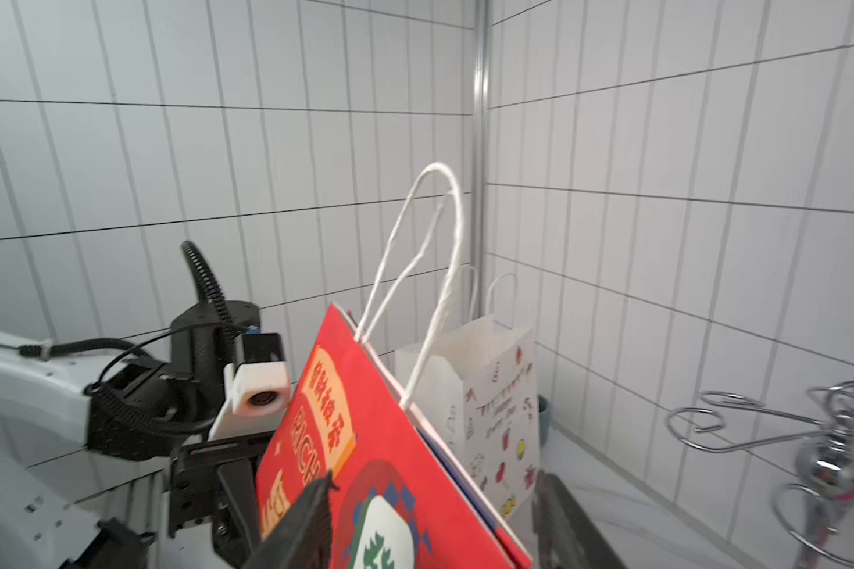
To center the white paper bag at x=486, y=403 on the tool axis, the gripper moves 2.8 inches right and 11.2 inches down.
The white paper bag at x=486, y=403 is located 17.3 inches from the end effector's fingertips.
